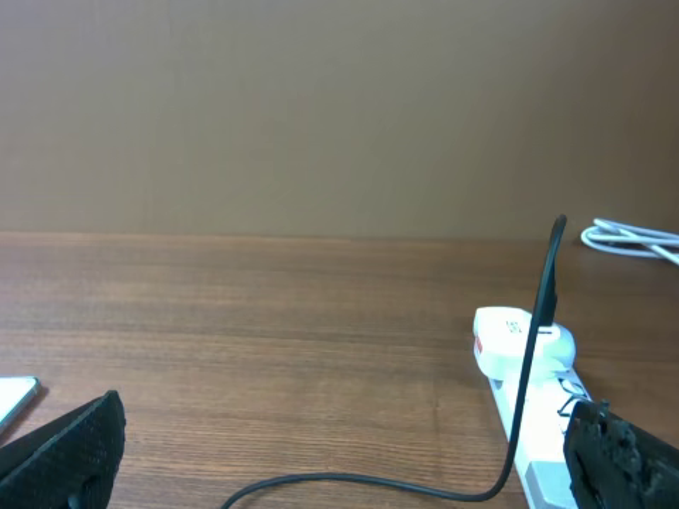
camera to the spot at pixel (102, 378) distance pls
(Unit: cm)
~38.0 cm.
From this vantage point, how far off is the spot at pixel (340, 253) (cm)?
~59.5 cm.
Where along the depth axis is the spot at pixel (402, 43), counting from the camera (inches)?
~21.0 in.
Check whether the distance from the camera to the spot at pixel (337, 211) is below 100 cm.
Yes.
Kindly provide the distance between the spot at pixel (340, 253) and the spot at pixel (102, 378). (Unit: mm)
~309 mm.
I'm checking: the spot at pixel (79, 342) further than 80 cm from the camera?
No.
